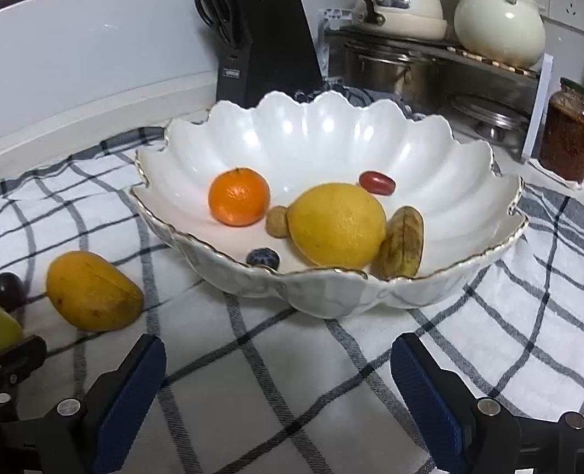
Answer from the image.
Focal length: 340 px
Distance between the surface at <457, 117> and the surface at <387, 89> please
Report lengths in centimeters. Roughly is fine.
As the crow flies, the surface at <457, 117> to the surface at <387, 89> is 15 centimeters.
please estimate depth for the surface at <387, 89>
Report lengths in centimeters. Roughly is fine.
The surface at <387, 89> lies at roughly 51 centimeters from the camera.
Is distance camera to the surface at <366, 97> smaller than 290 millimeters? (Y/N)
N
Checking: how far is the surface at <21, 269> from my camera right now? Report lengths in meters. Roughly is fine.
Measured from the camera, the surface at <21, 269> is 0.22 meters away.
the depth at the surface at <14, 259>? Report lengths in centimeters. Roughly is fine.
From the viewpoint of this photo, the surface at <14, 259> is 23 centimeters away.
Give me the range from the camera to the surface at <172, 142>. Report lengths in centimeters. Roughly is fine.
Along the camera's viewing axis, the surface at <172, 142> is 27 centimeters out.
